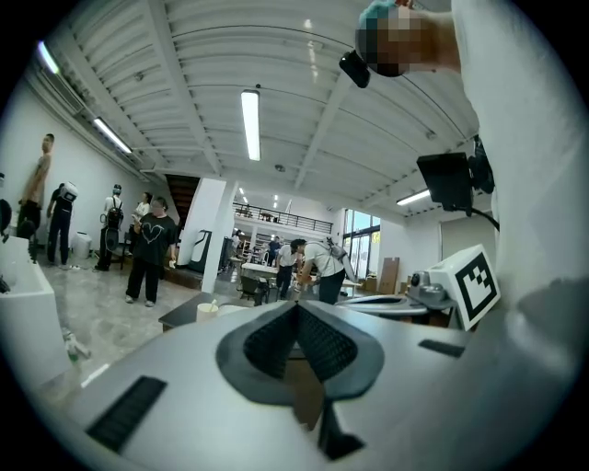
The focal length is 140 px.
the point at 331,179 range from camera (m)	2.76
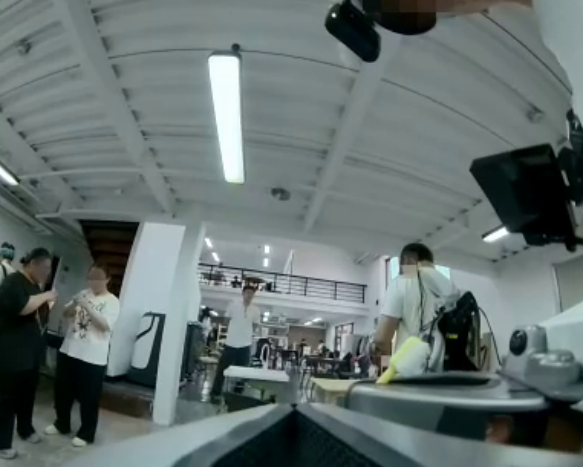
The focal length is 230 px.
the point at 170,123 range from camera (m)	2.01
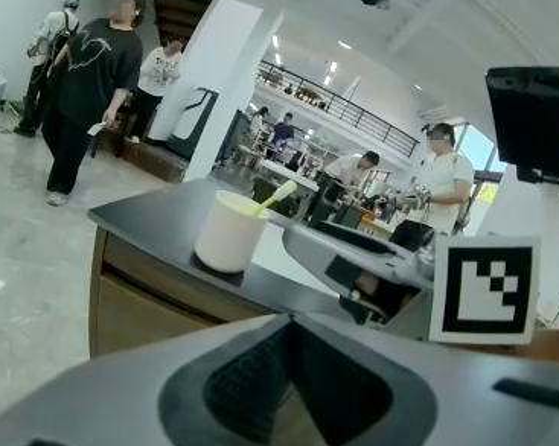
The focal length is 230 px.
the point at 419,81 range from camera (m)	2.20
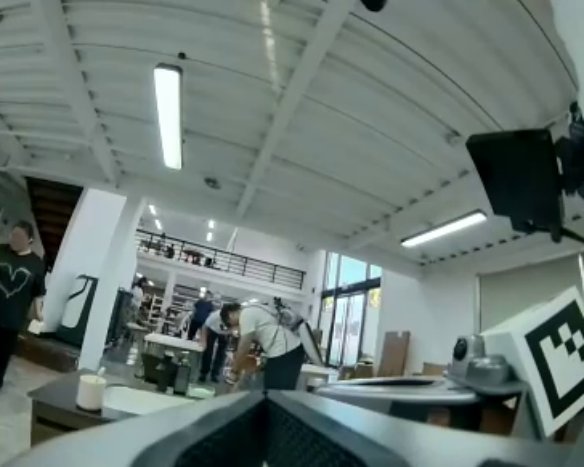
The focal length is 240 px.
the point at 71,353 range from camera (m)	1.97
